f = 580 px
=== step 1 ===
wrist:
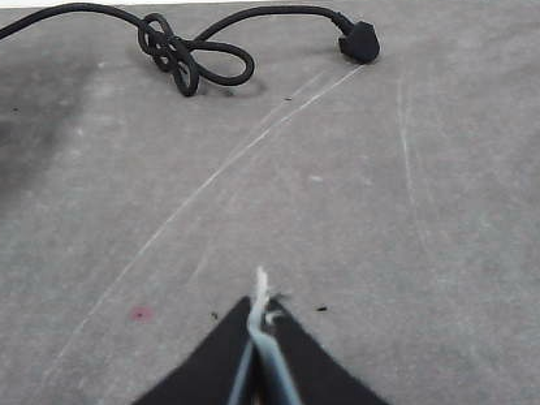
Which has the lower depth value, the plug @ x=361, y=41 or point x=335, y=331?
Point x=335, y=331
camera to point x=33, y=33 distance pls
Approx. 62.2 centimeters
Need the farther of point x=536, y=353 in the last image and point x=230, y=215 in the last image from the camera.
Point x=230, y=215 in the last image
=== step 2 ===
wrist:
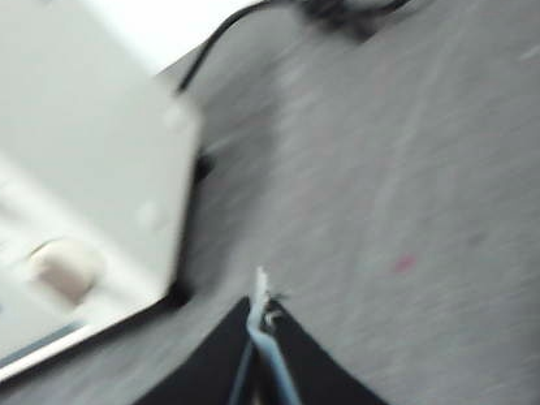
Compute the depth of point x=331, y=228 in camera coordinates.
Approx. 33.9 centimeters
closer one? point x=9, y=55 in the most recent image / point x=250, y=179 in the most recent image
Point x=9, y=55 in the most recent image
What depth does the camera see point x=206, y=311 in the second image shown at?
Approx. 35.6 centimeters
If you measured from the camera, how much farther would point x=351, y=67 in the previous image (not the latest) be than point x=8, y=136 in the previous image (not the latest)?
Approx. 10.5 centimeters
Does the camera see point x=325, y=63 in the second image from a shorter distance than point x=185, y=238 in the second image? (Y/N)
N
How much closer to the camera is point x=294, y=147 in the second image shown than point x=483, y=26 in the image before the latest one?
19.2 centimeters
